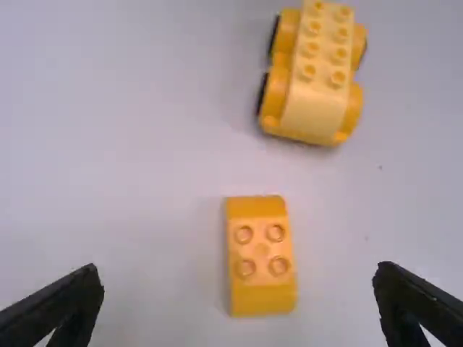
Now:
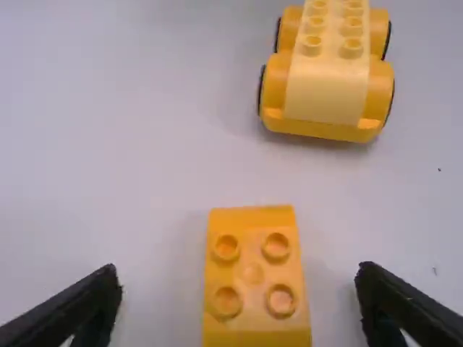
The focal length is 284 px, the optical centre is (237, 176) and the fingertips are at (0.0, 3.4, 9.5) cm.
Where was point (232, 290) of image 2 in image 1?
[247, 259]
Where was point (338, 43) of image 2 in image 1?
[328, 71]
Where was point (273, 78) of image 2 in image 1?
[274, 91]
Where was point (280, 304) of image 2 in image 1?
[278, 269]
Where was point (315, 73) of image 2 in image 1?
[308, 98]
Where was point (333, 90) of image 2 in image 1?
[320, 112]
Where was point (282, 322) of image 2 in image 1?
[280, 280]
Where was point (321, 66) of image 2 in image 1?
[314, 93]
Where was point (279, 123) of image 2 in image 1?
[275, 129]
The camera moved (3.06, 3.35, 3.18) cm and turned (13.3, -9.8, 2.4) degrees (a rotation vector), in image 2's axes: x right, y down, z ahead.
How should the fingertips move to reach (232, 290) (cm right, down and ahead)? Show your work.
In image 1: (247, 259)
Lens distortion: small
Without the rotation = (247, 259) rotated by (-13.3, 9.8, -2.4) degrees = (306, 339)
Parallax in x = 306 - 232 = 74 px
Pixels from centre = 306 - 237 = 69 px
Depth = (focal length * move right - pixels from centre * move ahead) / parallax = (284 * 3.06 - 69 * 3.18) / 74 = (869.04 - 219.42) / 74 = 649.62 / 74 = 8.8 cm
Right of the camera = (x - centre x) * depth / focal length = (232 - 237) * 8.8 / 284 = -0.2 cm
Down from the camera = (y - centre y) * depth / focal length = (290 - 176) * 8.8 / 284 = 3.5 cm
Offset = (right, down, depth) - fingertips = (-0.2, 3.5, 8.8) - (0.0, 3.4, 9.5) = (-0.2, 0.1, -0.7) cm
Would closing now pinch that exact spot? yes
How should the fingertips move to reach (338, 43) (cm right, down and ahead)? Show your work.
In image 1: (328, 71)
Lens distortion: small
Without the rotation = (328, 71) rotated by (-13.3, 9.8, -2.4) degrees = (375, 132)
Parallax in y = 132 - 43 = 89 px
Pixels from centre = 132 - 176 = -44 px
Depth = (focal length * move down - pixels from centre * move ahead) / parallax = (284 * 3.35 - (-44) * 3.18) / 89 = (951.4 - (-139.92)) / 89 = 1091.32 / 89 = 12.3 cm
Right of the camera = (x - centre x) * depth / focal length = (338 - 237) * 12.3 / 284 = 4.4 cm
Down from the camera = (y - centre y) * depth / focal length = (43 - 176) * 12.3 / 284 = -5.8 cm
Offset = (right, down, depth) - fingertips = (4.4, -5.8, 12.3) - (0.0, 3.4, 9.5) = (4.4, -9.2, 2.8) cm
Would closing now pinch that exact spot? no
